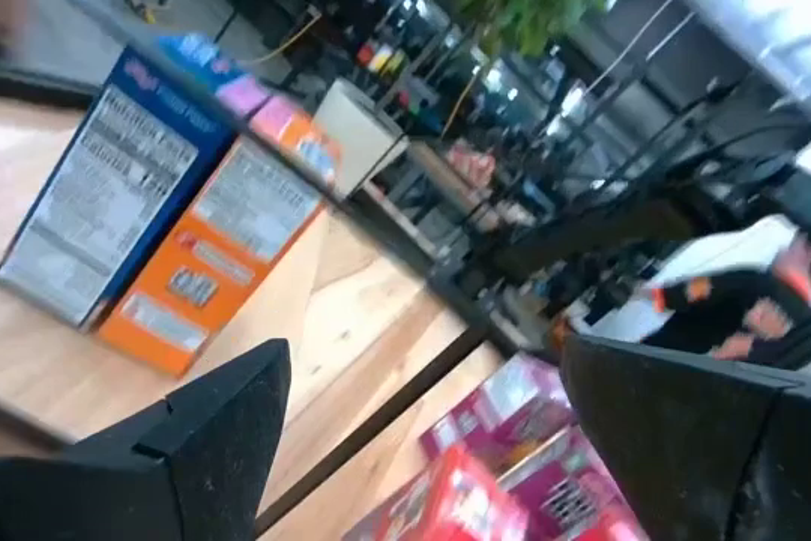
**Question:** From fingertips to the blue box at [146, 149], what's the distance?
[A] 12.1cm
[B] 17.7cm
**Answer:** A

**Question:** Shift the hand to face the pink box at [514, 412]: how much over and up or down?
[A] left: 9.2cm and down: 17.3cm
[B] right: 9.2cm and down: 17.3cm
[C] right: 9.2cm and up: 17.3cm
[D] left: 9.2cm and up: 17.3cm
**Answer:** B

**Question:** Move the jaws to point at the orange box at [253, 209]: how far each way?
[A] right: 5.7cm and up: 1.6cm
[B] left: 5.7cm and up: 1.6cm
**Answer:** B

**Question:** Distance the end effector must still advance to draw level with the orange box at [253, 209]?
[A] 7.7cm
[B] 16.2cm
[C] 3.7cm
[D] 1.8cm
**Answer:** A

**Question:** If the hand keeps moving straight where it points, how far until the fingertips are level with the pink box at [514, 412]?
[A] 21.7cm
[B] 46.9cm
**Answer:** A

